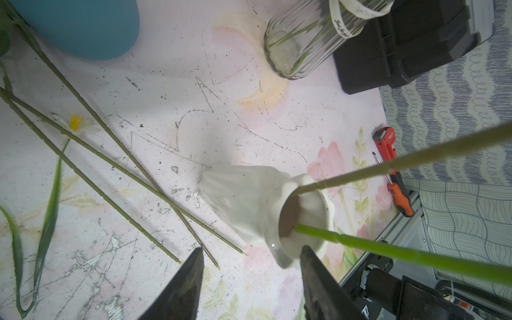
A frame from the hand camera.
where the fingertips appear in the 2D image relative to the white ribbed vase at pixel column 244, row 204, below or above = below
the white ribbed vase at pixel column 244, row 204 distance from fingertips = 1.3 in
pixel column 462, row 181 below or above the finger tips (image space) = above
